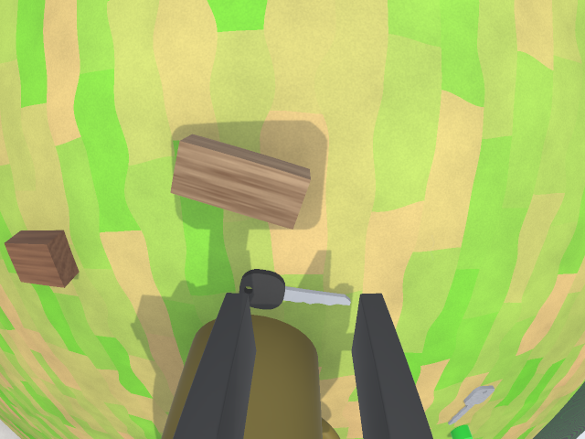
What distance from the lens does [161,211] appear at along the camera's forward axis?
0.388ft

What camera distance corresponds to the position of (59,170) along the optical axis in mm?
111

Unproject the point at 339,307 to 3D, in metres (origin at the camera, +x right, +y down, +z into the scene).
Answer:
(0.022, 0.041, 0.137)

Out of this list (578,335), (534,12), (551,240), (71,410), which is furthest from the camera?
(71,410)

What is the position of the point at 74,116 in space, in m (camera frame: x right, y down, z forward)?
(-0.091, -0.042, 0.101)

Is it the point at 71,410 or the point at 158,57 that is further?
the point at 71,410

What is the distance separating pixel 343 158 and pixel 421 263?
0.060 metres

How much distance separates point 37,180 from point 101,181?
42 mm

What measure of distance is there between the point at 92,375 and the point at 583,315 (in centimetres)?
36.9

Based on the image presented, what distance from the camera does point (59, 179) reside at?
4.43 inches

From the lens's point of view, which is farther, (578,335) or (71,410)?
(71,410)

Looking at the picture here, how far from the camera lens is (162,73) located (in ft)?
0.312

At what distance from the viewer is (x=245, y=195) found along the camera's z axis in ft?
0.331

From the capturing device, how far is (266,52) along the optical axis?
3.64 inches

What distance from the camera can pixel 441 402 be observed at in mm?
179

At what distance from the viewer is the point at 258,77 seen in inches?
3.79

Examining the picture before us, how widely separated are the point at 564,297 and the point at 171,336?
0.239 m
